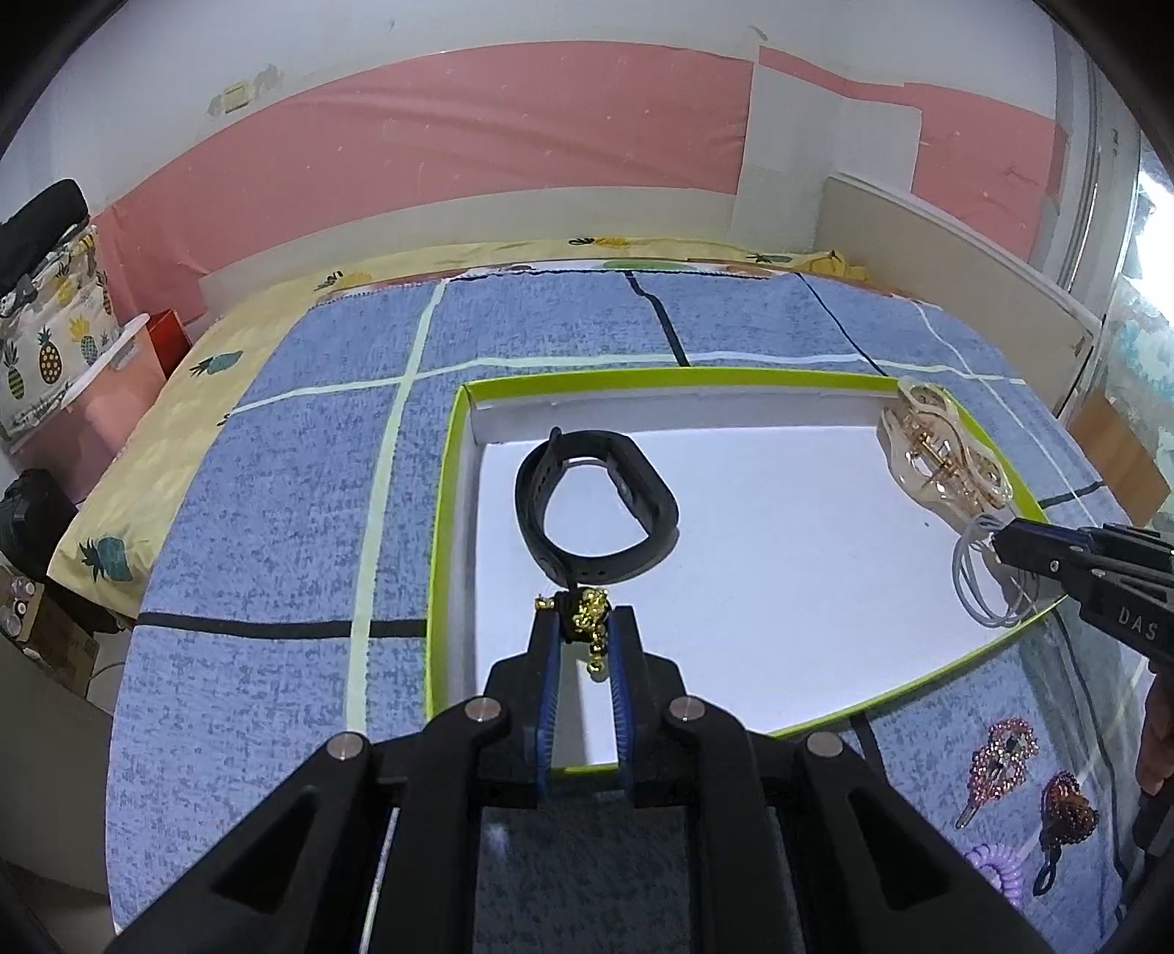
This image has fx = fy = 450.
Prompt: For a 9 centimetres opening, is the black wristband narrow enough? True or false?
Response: true

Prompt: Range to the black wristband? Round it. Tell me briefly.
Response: 16 centimetres or so.

